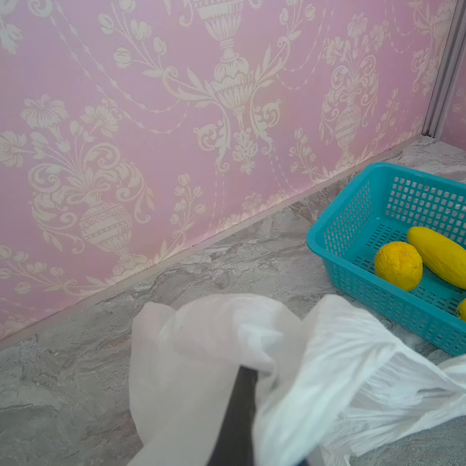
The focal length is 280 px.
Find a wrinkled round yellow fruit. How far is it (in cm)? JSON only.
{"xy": [397, 263], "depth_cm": 45.0}
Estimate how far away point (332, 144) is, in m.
0.709
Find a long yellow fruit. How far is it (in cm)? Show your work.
Location: (450, 261)
Opposite edges: (435, 273), (456, 243)
Apparent size = sqrt((456 - 435)^2 + (273 - 243)^2) = 37 px
Physical size ≈ 5.8 cm
Distance = focal length * physical size / apparent size = 280 * 5.8 / 37 = 43.9 cm
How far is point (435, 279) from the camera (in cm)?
49.2
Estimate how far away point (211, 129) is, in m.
0.526
